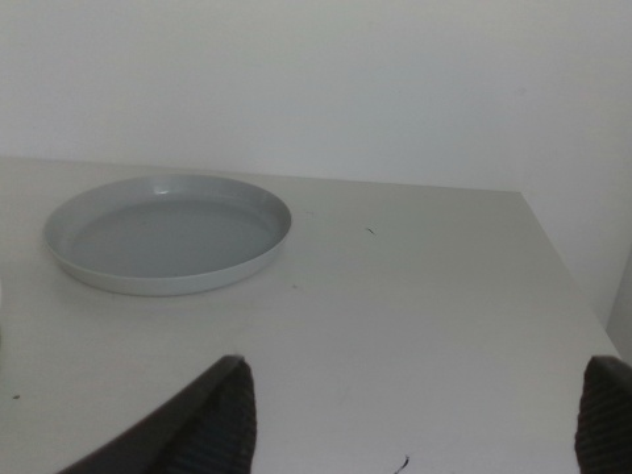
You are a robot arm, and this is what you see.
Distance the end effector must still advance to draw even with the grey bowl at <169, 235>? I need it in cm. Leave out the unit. 36.7
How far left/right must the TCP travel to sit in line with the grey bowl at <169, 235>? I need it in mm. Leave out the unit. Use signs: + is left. +193
